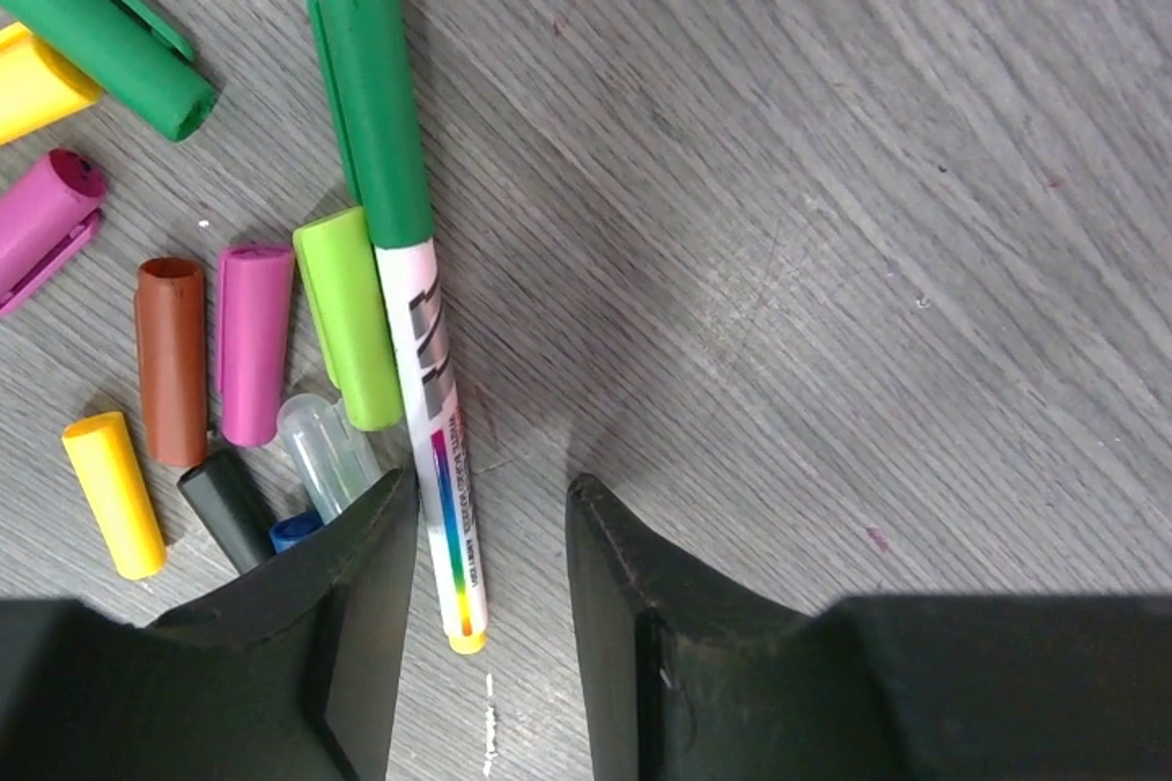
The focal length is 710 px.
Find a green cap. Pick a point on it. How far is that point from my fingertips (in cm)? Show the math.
Where the fingertips would meet: at (486, 485), depth: about 14.9 cm
Green cap: at (344, 300), depth: about 12.1 cm
Forward = object depth - fingertip depth = 12.1 - 14.9 = -2.8 cm
Right of the fingertips: about -2.4 cm
Down from the fingertips: about -3.5 cm
Straight-line distance = sqrt(forward^2 + right^2 + down^2) = sqrt((-2.8)^2 + (-2.4)^2 + (-3.5)^2) = 5.1 cm
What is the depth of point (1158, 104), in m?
0.103
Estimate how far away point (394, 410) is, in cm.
13.4
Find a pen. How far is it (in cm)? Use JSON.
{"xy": [396, 210], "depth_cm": 11.2}
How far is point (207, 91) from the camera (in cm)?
11.0
